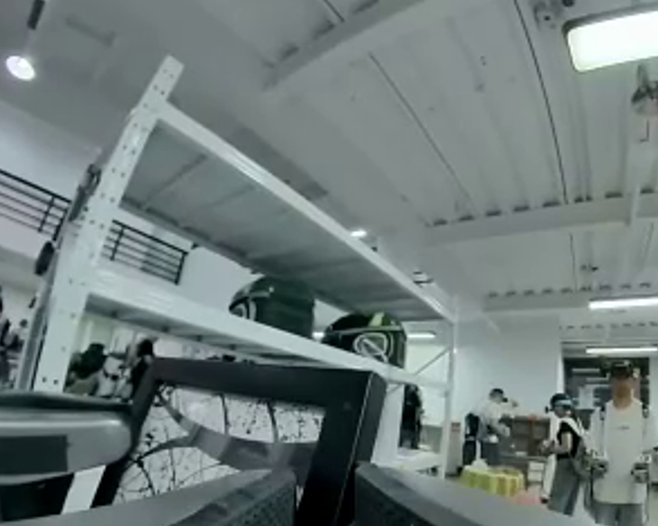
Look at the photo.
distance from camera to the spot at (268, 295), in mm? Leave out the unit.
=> 1272
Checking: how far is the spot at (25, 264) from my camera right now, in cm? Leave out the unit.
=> 531
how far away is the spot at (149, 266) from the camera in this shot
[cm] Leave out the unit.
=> 705
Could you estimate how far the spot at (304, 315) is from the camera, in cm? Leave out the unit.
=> 135
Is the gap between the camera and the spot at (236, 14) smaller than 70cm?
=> No.
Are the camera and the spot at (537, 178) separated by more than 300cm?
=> No.
